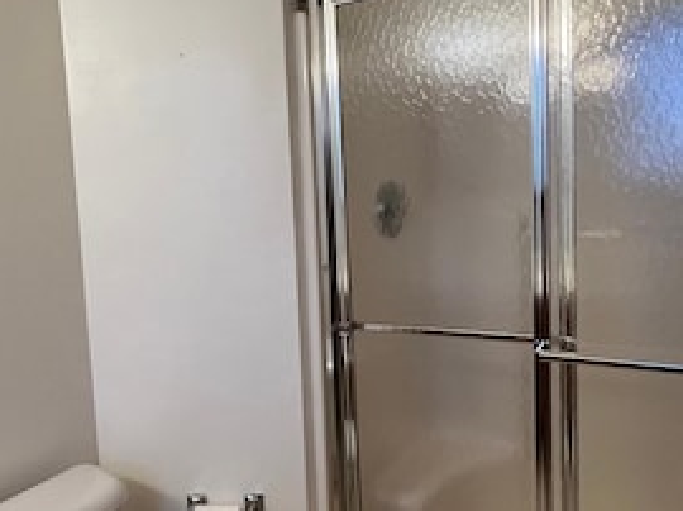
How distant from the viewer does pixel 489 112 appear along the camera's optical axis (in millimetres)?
1663

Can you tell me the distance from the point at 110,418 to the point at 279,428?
450mm

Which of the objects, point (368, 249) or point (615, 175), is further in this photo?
point (368, 249)

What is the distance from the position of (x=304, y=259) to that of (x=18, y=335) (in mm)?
711

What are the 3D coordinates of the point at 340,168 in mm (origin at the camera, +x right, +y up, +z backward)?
(-14, 224, -1709)

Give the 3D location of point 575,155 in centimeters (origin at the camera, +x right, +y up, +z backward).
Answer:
(51, 22, -152)

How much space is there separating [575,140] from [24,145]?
1.26 meters

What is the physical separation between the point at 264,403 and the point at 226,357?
0.50ft

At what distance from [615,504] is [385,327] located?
0.71 m

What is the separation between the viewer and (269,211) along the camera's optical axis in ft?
5.32

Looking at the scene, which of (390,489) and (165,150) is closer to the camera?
(165,150)

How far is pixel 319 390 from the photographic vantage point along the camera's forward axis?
1746mm

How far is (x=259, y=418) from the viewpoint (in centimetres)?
168

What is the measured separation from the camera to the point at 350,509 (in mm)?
1838

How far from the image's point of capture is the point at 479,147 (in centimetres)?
172

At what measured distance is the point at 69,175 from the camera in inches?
63.4

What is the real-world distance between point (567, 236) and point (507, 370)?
42cm

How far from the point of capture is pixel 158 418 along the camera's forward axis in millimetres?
1688

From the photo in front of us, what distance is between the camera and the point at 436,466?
1975 mm

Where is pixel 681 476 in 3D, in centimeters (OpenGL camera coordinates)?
(84, -56, -176)
